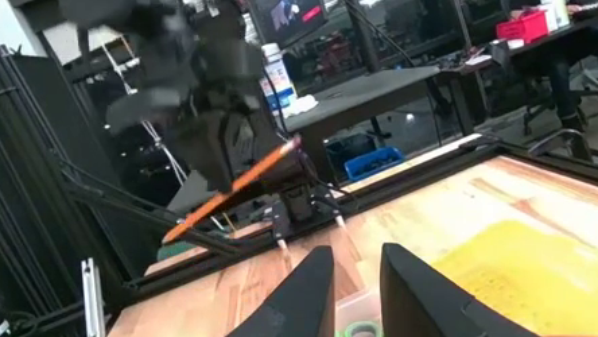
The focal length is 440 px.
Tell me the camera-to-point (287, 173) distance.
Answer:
73.0 centimeters
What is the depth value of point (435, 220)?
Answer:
62.4 centimeters
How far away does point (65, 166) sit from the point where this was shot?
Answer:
72.9 centimeters
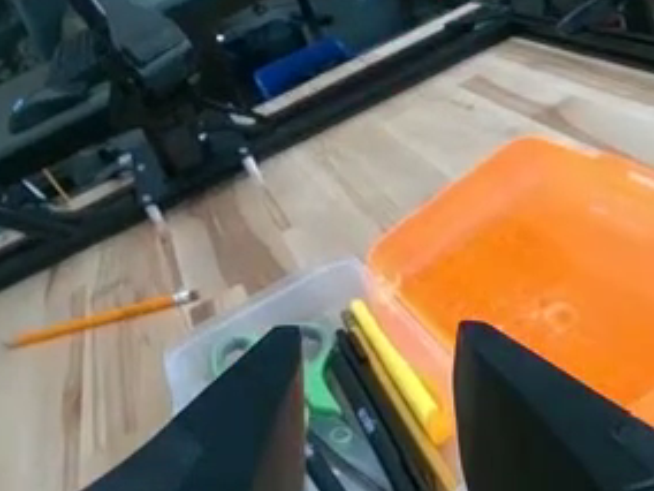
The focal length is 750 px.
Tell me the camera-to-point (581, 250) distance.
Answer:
42.1 centimeters
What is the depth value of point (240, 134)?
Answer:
77.8 centimeters
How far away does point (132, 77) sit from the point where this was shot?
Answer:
67.9 centimeters
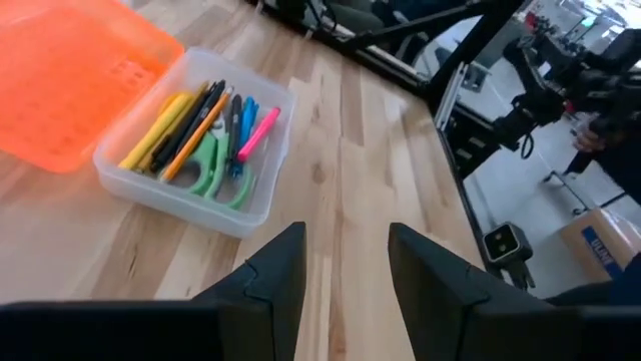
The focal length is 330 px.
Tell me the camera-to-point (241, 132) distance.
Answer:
34.1 centimeters
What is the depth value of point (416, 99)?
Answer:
73.3 centimeters
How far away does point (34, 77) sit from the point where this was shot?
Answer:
27.3 centimeters
